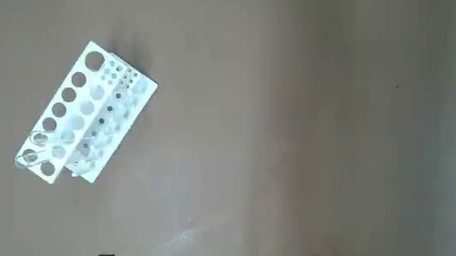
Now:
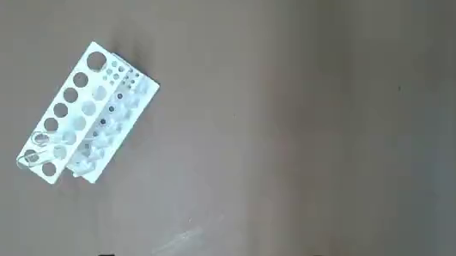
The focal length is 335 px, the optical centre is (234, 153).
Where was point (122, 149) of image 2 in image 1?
[120, 149]
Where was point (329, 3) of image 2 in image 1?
[327, 3]
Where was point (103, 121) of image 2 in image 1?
[101, 120]
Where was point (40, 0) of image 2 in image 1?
[39, 0]
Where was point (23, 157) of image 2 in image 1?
[22, 157]
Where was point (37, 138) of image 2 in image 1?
[35, 138]
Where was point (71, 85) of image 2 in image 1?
[69, 85]
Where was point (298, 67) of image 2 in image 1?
[296, 66]
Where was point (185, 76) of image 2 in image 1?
[184, 76]
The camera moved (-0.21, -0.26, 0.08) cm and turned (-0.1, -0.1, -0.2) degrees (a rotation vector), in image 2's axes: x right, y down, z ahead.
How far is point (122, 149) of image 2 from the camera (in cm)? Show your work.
Match in image 1: (120, 149)
Lens distortion: small
Corrected for the turn = (120, 149) rotated by (0.1, 0.1, 0.2) degrees = (121, 148)
Shift in x = 121 - 122 = -1 px, too small to triangulate
Depth ≈ 61.0 cm
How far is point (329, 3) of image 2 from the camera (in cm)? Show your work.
Match in image 1: (327, 3)
Lens distortion: small
Corrected for the turn = (327, 3) rotated by (0.1, 0.1, 0.2) degrees = (328, 3)
Shift in x = 328 - 329 = -1 px, too small to triangulate
Depth ≈ 57.8 cm
